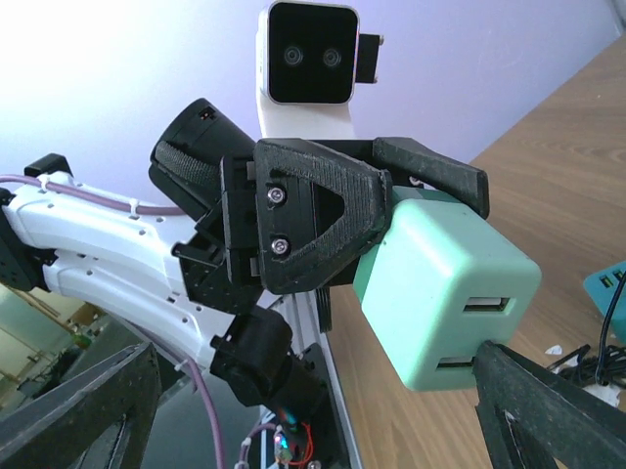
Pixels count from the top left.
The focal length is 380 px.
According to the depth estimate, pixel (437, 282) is 86 millimeters from the camera.
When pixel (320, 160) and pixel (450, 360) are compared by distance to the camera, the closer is pixel (450, 360).
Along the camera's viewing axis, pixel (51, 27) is 541 millimeters out.
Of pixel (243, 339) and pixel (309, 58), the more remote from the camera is pixel (243, 339).
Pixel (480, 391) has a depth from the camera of 91 millimeters.
